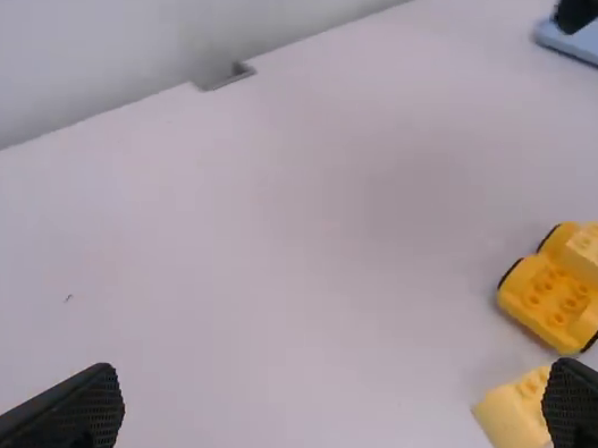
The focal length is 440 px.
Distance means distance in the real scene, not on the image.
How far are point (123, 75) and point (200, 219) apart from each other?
8.22 inches

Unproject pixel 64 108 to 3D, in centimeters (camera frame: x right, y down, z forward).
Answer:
(-21.8, -10.8, 42.8)

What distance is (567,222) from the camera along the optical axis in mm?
282

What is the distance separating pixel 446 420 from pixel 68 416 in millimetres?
204

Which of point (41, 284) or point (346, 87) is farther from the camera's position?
point (346, 87)

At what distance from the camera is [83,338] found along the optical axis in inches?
10.54

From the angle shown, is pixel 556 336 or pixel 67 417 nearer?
pixel 67 417

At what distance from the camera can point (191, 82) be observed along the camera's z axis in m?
0.47

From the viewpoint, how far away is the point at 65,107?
429mm

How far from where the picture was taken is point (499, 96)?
452 millimetres

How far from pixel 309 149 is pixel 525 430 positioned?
0.27 m

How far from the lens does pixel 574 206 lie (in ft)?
1.11

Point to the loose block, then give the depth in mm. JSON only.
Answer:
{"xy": [514, 416], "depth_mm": 214}

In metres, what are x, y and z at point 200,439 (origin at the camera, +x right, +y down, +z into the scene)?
(-0.050, 0.109, 0.227)

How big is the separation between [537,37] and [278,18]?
326 mm

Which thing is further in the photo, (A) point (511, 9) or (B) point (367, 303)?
(A) point (511, 9)

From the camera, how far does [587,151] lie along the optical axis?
38.7cm

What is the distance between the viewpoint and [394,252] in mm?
309
